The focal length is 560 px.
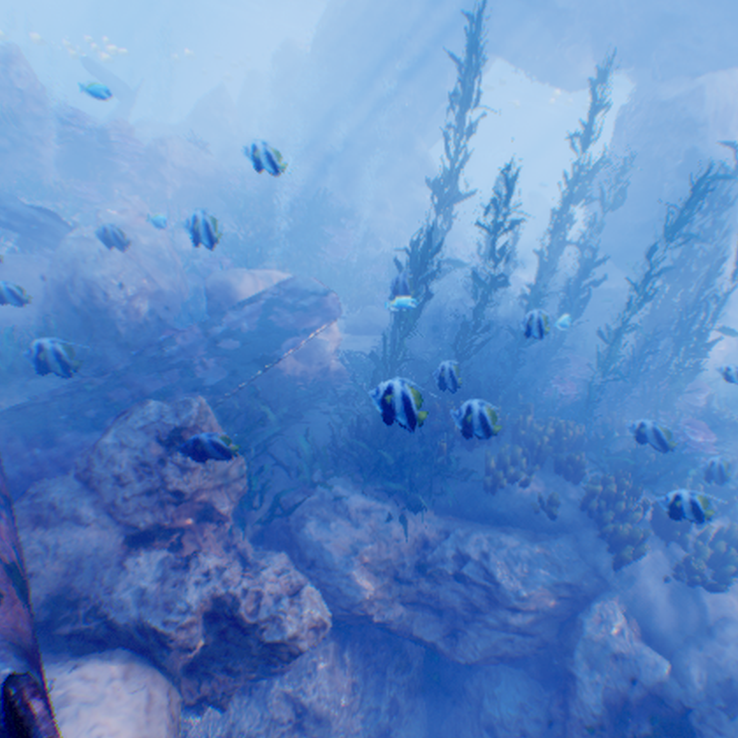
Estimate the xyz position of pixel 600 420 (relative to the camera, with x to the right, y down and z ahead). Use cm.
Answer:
(581, 130, 1353)

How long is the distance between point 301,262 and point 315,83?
17.6 meters

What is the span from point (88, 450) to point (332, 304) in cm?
517

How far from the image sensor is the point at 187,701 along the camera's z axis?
615cm

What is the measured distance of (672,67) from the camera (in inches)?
788

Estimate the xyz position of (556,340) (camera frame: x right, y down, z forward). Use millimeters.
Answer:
(5683, -866, 16454)

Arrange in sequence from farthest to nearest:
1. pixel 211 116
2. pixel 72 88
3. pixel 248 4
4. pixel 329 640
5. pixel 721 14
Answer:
1. pixel 248 4
2. pixel 72 88
3. pixel 211 116
4. pixel 721 14
5. pixel 329 640

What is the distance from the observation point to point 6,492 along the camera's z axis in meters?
6.36

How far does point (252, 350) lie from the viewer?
10.1m

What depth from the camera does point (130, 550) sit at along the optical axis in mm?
6439

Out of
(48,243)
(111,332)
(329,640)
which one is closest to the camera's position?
(329,640)

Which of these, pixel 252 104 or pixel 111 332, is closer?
pixel 111 332

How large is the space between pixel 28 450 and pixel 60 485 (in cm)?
209

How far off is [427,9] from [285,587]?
91.6 ft

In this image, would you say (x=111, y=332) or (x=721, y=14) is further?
(x=721, y=14)

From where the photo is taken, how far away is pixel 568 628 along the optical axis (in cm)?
869

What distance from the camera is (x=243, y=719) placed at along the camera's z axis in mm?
7404

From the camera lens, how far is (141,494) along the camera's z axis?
22.0 ft

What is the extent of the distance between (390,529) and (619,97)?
5071 centimetres

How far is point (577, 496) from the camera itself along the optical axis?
10.3m

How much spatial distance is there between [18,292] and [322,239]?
14415mm

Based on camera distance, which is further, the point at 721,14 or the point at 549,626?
the point at 721,14

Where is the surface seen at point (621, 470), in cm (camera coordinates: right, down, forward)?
(511, 204, 1088)
